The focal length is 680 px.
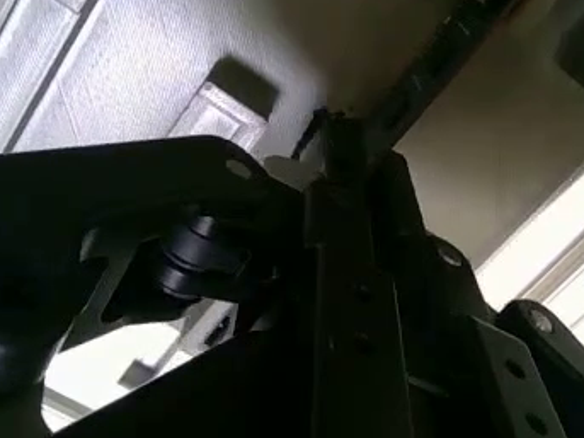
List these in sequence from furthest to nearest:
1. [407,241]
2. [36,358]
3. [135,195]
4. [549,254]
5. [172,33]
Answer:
[549,254] → [172,33] → [407,241] → [135,195] → [36,358]

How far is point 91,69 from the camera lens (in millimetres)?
160

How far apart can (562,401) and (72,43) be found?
12.7 centimetres

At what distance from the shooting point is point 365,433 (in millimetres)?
67

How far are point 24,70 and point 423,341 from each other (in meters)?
0.112

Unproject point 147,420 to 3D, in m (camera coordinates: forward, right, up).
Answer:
(0.072, -0.015, -0.021)

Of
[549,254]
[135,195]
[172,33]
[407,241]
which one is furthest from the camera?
[549,254]

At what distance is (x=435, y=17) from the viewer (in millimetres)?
151

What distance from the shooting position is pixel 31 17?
14.8 cm

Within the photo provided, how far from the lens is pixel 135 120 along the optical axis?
16.5cm

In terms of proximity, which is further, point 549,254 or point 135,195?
point 549,254

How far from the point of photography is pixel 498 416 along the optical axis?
0.077m

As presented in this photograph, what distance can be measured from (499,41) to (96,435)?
0.408 ft

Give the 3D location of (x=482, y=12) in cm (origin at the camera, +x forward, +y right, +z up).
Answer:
(13.7, 4.0, 4.3)

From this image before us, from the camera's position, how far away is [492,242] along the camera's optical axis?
180mm

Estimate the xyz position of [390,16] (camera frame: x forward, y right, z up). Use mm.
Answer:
(151, 23, 46)

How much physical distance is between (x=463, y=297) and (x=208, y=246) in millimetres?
41

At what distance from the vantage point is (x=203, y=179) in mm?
102

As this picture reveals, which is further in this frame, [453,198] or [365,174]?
[453,198]

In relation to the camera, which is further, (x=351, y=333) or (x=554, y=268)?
(x=554, y=268)

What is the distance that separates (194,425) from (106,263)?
0.095 feet

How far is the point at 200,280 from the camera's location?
0.352 feet

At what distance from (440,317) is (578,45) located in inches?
3.49
